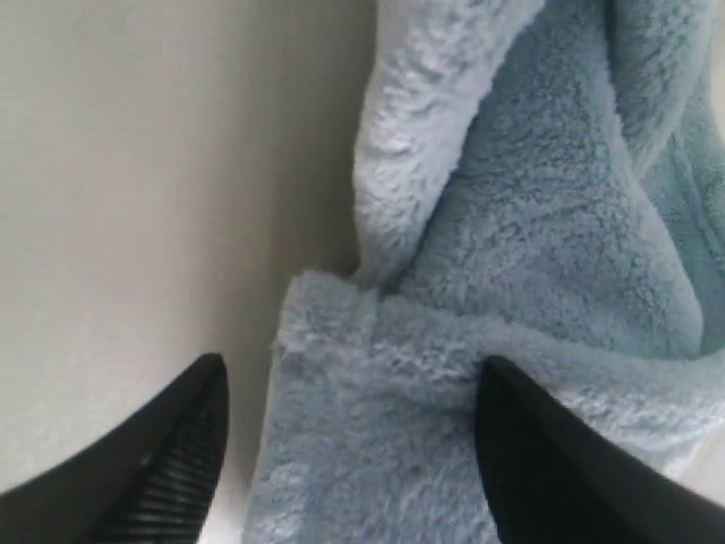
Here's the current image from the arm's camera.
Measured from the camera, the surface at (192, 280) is 13.2 cm away.
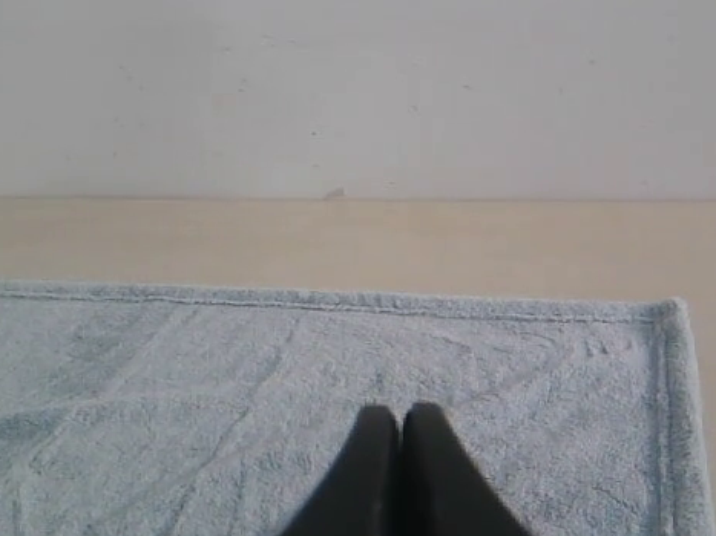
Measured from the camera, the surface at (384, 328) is 51.9 cm away.
